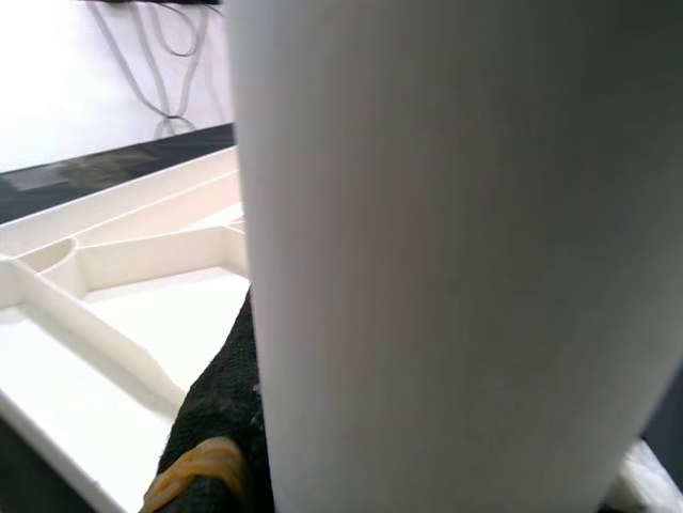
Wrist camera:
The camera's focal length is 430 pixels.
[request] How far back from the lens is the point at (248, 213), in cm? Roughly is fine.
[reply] 6 centimetres.
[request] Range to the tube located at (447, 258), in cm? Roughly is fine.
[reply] 5 centimetres.
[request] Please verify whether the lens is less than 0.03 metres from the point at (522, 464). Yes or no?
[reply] No.
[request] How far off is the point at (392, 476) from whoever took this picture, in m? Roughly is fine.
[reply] 0.06 metres.
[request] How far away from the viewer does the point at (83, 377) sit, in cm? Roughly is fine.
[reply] 18 centimetres.
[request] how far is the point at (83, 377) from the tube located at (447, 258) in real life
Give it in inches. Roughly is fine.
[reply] 7 inches.
